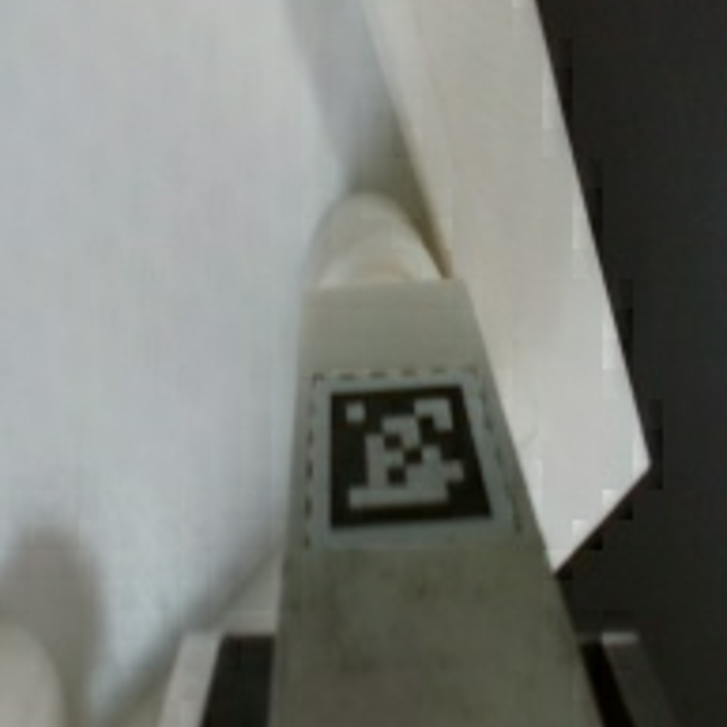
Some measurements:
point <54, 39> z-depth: 12.9 cm.
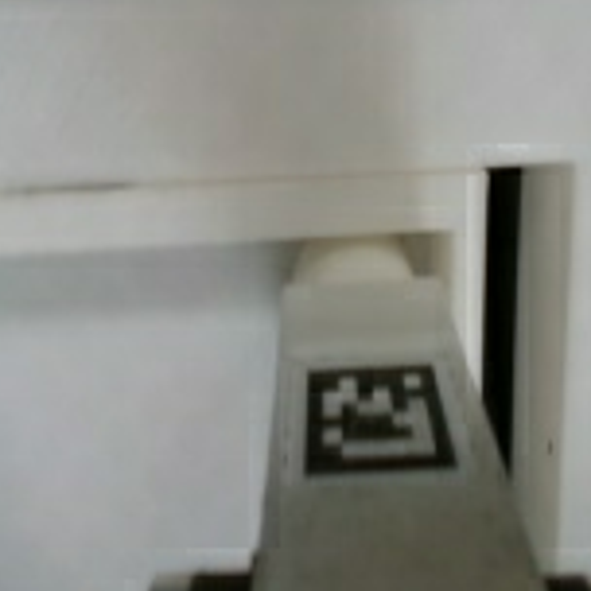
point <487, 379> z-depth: 15.6 cm.
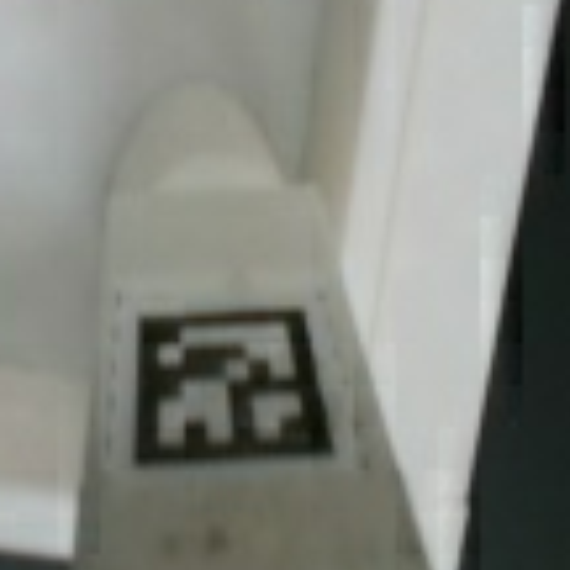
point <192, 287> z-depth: 9.5 cm.
